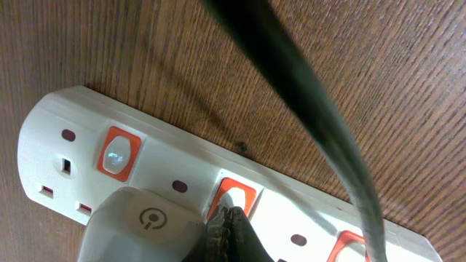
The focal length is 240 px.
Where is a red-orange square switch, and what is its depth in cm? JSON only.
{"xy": [121, 144], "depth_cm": 10.2}
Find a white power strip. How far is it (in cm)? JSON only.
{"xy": [180, 167], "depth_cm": 10.0}
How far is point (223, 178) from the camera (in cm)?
9.9
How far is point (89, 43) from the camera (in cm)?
11.2
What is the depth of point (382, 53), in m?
0.088
